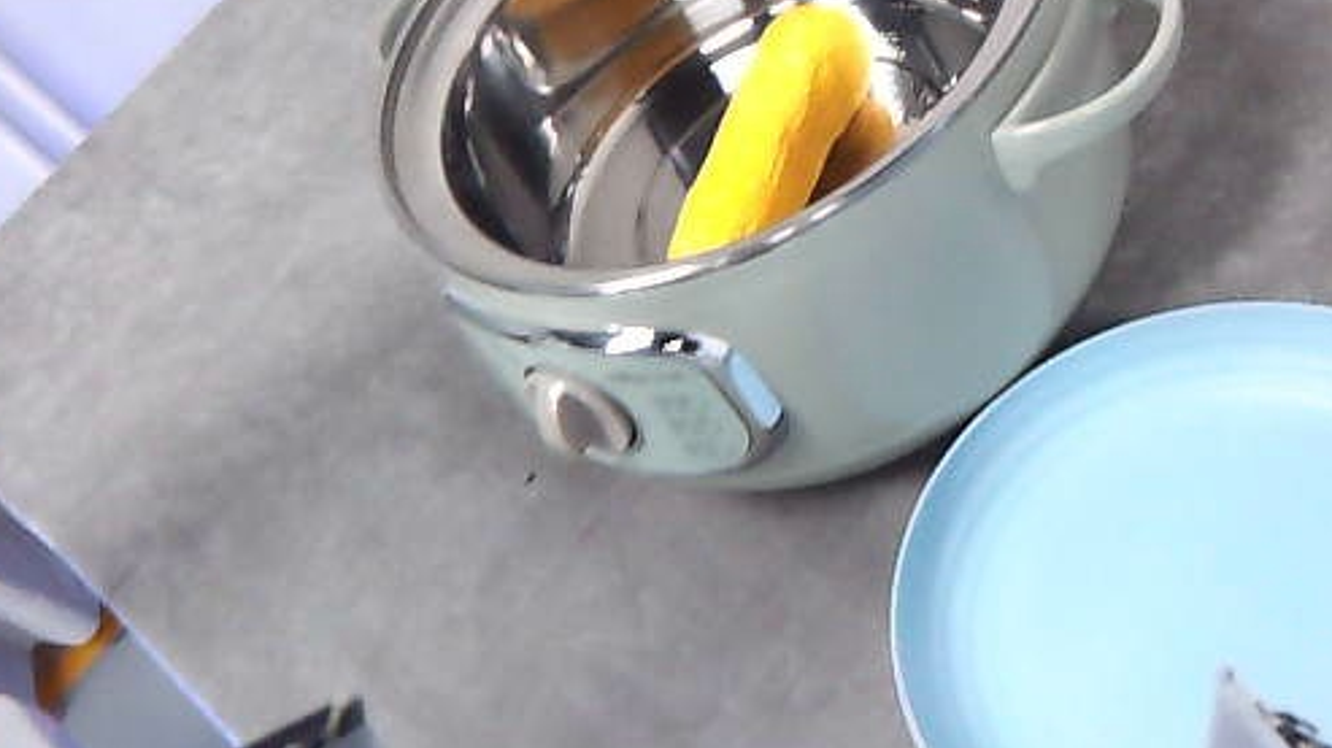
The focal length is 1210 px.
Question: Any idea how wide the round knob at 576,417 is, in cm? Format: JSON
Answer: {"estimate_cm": 3.7}

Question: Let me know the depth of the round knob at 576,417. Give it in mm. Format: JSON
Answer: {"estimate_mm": 385}

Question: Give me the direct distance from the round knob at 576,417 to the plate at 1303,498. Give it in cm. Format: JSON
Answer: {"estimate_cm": 22.6}

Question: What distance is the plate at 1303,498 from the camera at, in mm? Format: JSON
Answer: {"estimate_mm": 374}

